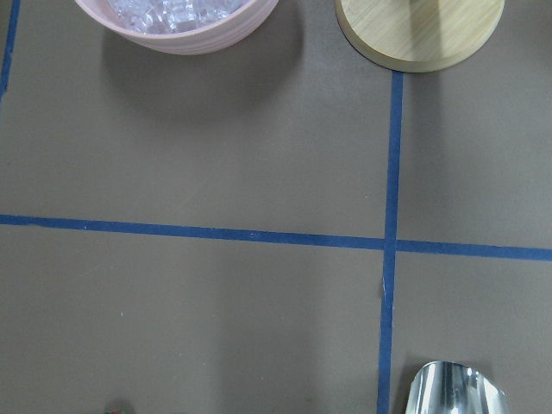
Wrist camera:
**Based on this photo, what's the distance between the point at x=34, y=60 and the point at x=176, y=308 in cm? Round it.**
30 cm

**How far is the point at x=34, y=60 from me, looking through this camera in cm? Round it.**
42 cm

**Estimate the camera's range to the point at x=176, y=308. Measure in cm. Round it.**
37 cm

**Please tell me the depth of the point at x=517, y=194 as seen from the camera. Measure in cm. Round it.**
34 cm

**Does the point at x=221, y=127 lie beyond 70 cm of the camera? Return a boolean.**
False

